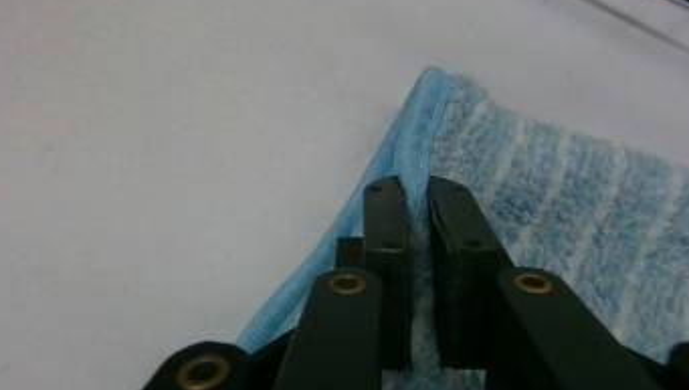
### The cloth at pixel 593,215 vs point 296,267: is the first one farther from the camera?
no

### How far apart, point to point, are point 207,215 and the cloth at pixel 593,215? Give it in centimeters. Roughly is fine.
10cm

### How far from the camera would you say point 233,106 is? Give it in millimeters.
146mm

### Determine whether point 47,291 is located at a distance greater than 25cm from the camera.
no

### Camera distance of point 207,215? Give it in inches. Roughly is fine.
5in

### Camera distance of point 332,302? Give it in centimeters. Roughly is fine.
7cm

